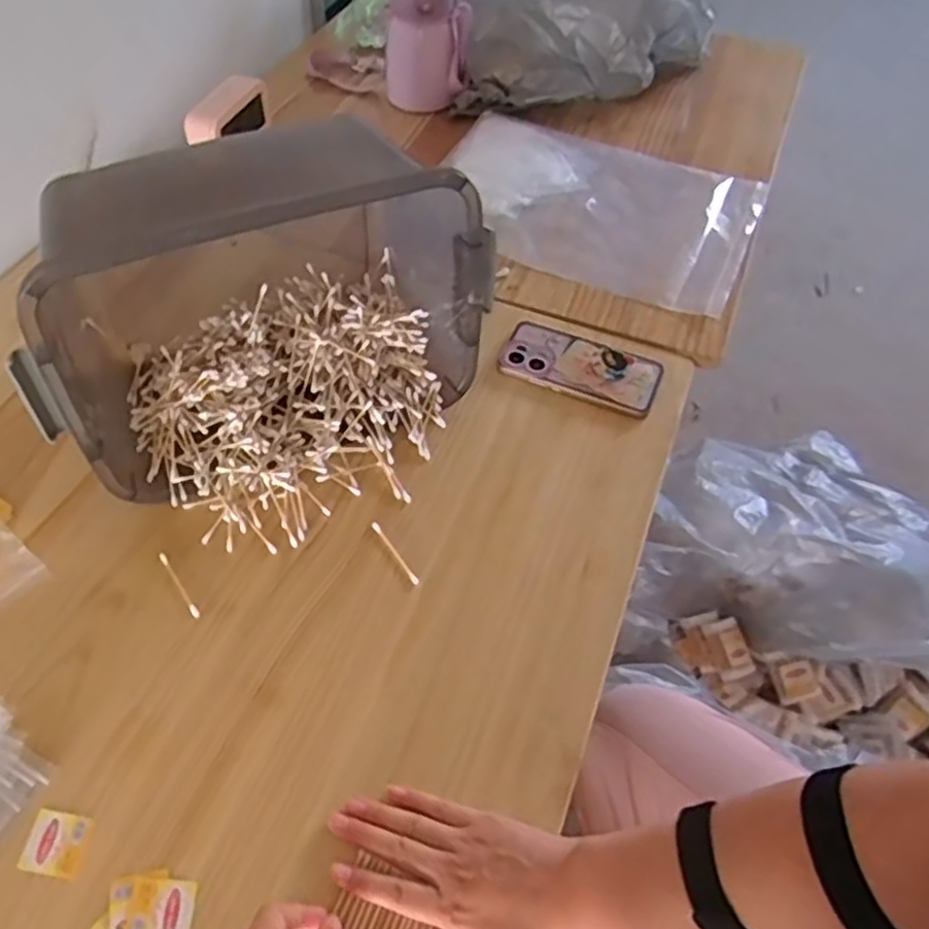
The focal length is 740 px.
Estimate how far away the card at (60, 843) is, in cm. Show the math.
Edges: (66, 811), (45, 876)
Real span ≈ 4.8 cm
Span in the image = √((66 − 45)² + (876 − 811)²) = 68 px
Depth = focal length × real span / span in the image = 740 × 4.8 / 68 = 52.2 cm
